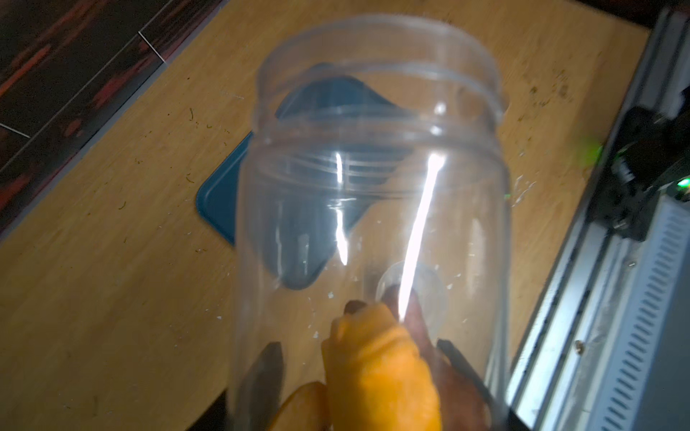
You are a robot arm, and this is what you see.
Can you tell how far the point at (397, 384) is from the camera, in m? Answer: 0.070 meters
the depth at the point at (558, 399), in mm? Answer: 283 millimeters
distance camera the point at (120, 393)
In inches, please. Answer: 12.0 inches
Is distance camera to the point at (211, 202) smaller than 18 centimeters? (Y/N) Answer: N
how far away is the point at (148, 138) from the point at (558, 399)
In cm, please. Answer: 67.7 centimeters
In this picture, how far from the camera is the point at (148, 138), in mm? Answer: 400 millimeters
